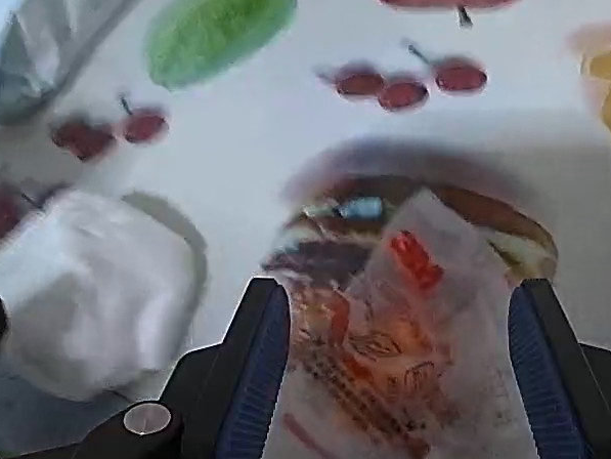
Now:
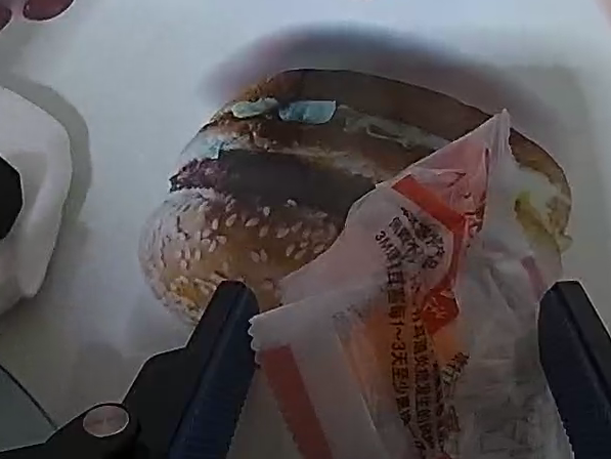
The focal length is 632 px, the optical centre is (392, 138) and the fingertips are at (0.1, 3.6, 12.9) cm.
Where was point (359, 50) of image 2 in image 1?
[397, 156]
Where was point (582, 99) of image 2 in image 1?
[571, 178]
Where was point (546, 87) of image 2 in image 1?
[542, 172]
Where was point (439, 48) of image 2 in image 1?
[459, 149]
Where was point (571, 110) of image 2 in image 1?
[562, 187]
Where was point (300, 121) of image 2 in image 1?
[355, 216]
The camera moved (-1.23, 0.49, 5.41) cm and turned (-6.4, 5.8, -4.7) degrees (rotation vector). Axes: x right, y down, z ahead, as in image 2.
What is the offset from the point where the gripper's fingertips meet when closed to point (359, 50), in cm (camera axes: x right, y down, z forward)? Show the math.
Match in image 1: (397, 156)
Lens distortion: small
Without the rotation = (397, 156) rotated by (6.4, -5.8, 4.7) degrees = (334, 83)
Parallax in y = 83 - 50 = 33 px
Pixels from centre = 83 - 138 = -55 px
Depth = (focal length × move down - pixels from centre × move ahead) / parallax = (632 × 0.49 - (-55) × 5.41) / 33 = (309.68 - (-297.55)) / 33 = 607.23 / 33 = 18.4 cm
Right of the camera = (x - centre x) × depth / focal length = (359 - 392) × 18.4 / 632 = -1.0 cm
Down from the camera = (y - centre y) × depth / focal length = (50 - 138) × 18.4 / 632 = -2.6 cm
From the fingertips = (right, down, depth) - fingertips = (-1.0, -2.6, 18.4) - (0.1, 3.6, 12.9) = (-1.1, -6.2, 5.5) cm
Would closing now pinch that exact spot? no
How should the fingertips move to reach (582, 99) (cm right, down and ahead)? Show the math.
Match in image 1: (571, 178)
Lens distortion: small
Without the rotation = (571, 178) rotated by (6.4, -5.8, 4.7) degrees = (502, 119)
Parallax in x = 502 - 582 = -80 px
Pixels from centre = 502 - 392 = 110 px
Depth = (focal length × move right - pixels from centre × move ahead) / parallax = (632 × (-1.23) - 110 × 5.41) / (-80) = (-777.36 - 595.1) / (-80) = -1372.46 / (-80) = 17.2 cm
Right of the camera ≈ 5.3 cm
Down from the camera ≈ -1.1 cm
From the fingertips = (right, down, depth) - fingertips = (5.3, -1.1, 17.2) - (0.1, 3.6, 12.9) = (5.2, -4.7, 4.3) cm
Would closing now pinch that exact spot? no
